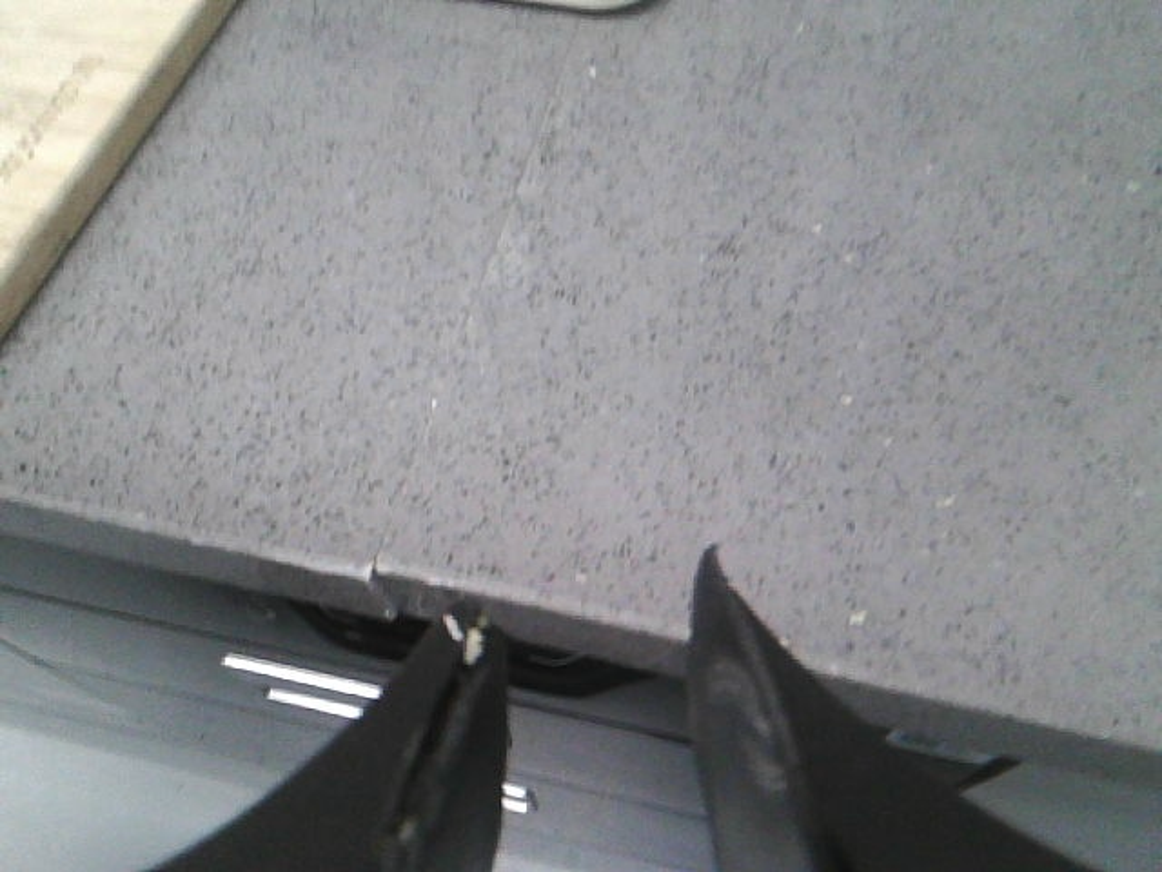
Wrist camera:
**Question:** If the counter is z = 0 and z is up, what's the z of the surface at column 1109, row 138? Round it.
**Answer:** around 0 centimetres

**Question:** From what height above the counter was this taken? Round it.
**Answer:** around 25 centimetres

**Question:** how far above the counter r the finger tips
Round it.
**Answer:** around 13 centimetres

